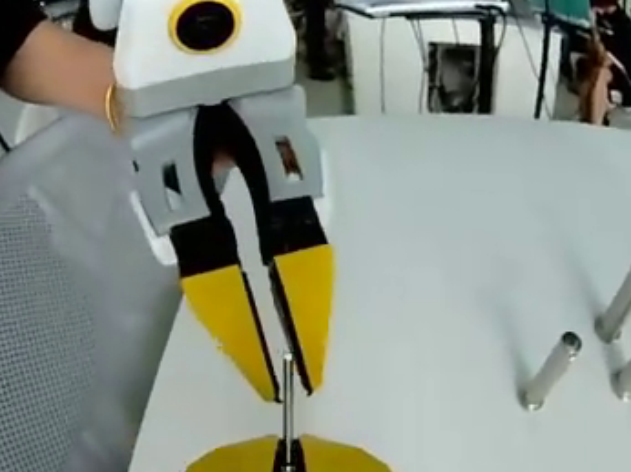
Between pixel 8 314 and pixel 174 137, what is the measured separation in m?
0.165

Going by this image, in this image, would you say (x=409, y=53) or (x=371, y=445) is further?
(x=409, y=53)

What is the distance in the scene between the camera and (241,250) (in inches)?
12.98

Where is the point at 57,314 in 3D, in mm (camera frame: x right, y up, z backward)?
(-179, -53, -223)

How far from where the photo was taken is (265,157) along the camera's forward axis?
0.147 m

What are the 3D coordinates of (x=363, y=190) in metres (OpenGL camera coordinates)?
(0.049, 0.046, -0.389)

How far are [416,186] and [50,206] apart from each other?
1.103 ft

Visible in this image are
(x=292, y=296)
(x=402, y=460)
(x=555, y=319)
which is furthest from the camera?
(x=555, y=319)

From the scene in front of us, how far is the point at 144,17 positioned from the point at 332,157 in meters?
0.349

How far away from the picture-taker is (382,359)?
0.233m

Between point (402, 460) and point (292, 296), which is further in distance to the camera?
point (402, 460)

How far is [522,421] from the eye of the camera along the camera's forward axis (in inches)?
7.36

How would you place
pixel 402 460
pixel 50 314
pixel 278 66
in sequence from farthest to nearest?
pixel 50 314, pixel 402 460, pixel 278 66

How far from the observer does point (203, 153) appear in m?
0.158

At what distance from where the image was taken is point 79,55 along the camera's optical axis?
0.826ft

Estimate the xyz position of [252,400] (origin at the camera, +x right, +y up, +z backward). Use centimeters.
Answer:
(-3.6, -9.8, -21.5)

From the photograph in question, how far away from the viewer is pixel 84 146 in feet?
0.925

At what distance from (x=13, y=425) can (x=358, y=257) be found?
0.922ft

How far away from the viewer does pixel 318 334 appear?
11.8 centimetres

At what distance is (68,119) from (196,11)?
0.760ft

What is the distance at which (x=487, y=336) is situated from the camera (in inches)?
9.41

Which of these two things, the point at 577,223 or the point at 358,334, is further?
the point at 577,223

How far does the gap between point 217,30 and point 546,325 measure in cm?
27.0
